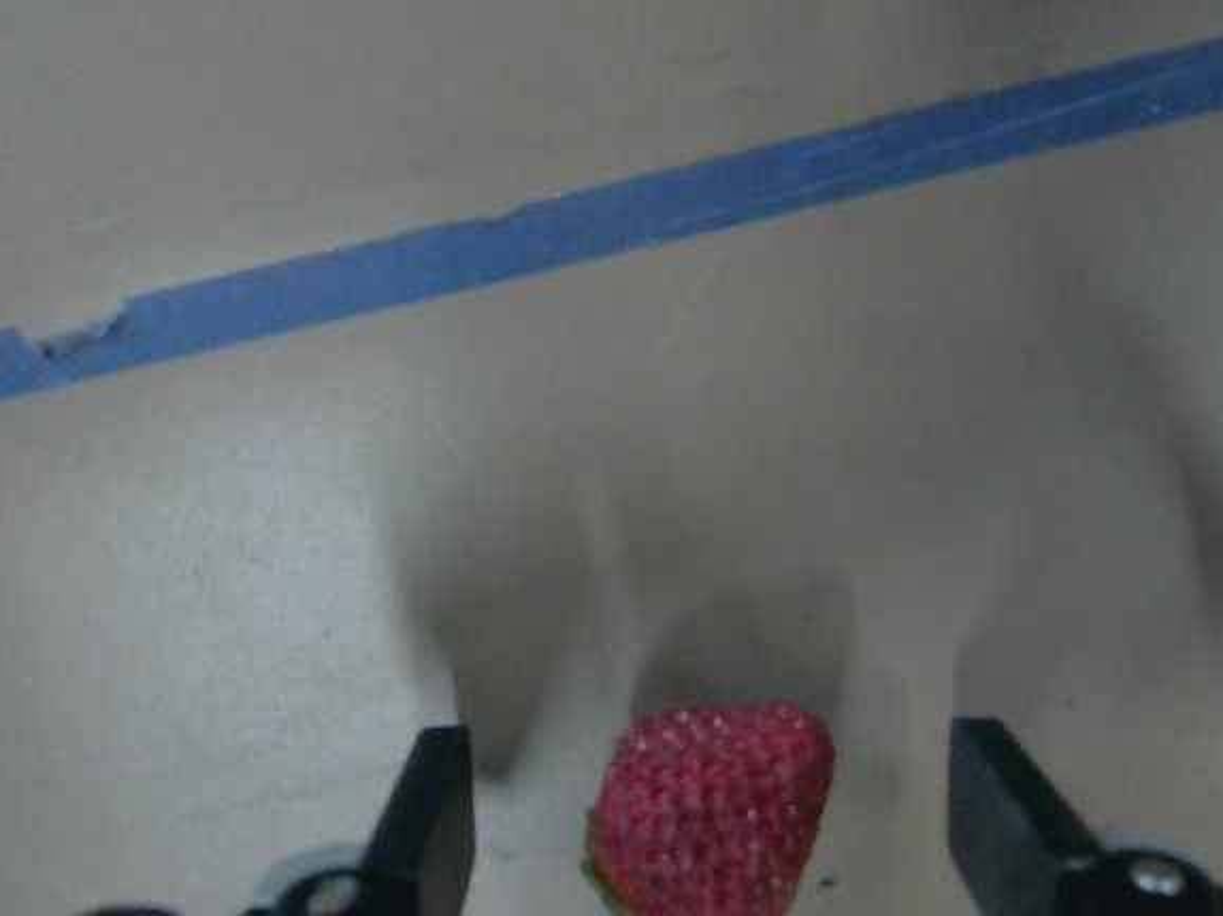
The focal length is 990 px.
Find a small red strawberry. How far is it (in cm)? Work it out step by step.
Position in the image: (706, 814)
Edge pixels: (595, 809), (821, 809)
Apparent size = 821 − 595 = 226 px
Actual size ≈ 3.1 cm
Depth = focal length × actual size / apparent size = 990 × 3.1 / 226 = 13.6 cm
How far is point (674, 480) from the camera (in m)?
0.149
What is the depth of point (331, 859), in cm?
15.7
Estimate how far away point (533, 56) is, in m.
0.140
